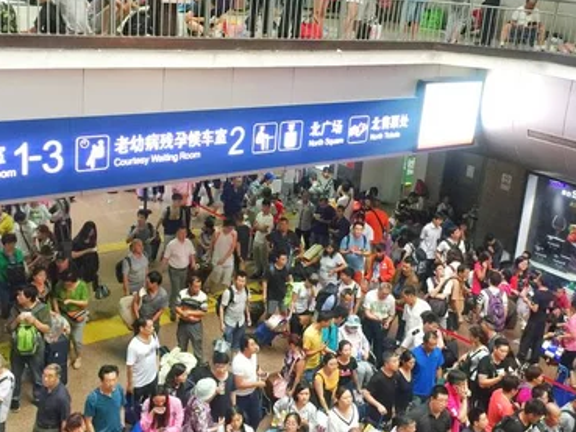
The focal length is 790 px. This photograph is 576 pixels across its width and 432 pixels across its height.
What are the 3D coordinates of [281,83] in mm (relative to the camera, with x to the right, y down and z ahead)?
(-78, -1689, 10055)

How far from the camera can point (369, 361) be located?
9.82 metres

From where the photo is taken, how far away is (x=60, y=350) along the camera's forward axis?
8765mm

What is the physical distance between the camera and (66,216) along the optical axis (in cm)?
1347

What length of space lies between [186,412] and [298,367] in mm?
1671

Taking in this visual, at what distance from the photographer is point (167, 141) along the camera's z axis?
8929 mm

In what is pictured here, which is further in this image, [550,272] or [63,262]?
[550,272]

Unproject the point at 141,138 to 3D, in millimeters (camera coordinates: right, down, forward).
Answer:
(-1606, -857, 8726)

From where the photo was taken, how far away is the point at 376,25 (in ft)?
35.5

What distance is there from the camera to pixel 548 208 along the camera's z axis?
49.5 feet

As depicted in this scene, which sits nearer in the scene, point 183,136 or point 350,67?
point 183,136

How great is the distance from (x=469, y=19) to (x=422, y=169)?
6.26m

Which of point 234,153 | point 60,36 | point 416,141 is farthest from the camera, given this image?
point 416,141

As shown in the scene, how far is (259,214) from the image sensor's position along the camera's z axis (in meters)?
13.5

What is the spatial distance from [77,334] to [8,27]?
4137mm

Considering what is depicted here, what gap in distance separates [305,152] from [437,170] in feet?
25.1

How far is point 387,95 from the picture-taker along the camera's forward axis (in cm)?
1130

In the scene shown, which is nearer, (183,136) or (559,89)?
(183,136)

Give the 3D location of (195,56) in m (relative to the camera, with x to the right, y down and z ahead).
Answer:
(-1.04, -1.80, 8.96)

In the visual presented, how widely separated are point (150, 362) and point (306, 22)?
480 cm

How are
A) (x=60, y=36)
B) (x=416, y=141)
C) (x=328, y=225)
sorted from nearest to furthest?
(x=60, y=36)
(x=416, y=141)
(x=328, y=225)

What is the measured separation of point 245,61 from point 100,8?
177 cm

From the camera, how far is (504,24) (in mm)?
11754
